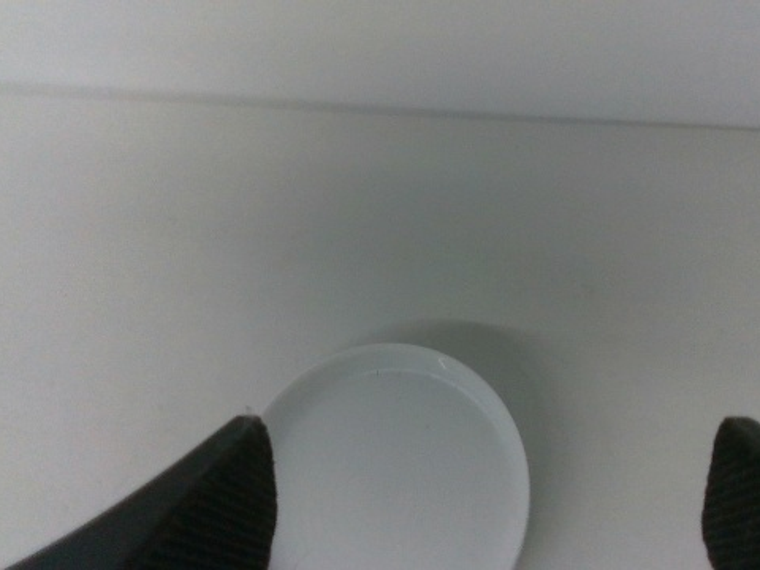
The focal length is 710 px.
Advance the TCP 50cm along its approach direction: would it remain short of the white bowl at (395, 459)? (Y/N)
N

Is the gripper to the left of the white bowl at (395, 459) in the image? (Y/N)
N

